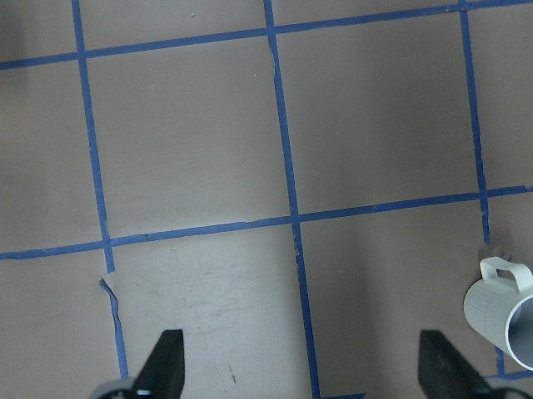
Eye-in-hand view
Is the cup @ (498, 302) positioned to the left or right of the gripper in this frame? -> right
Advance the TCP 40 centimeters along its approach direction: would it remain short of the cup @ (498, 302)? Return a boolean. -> False
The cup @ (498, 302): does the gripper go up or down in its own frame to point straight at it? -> Down
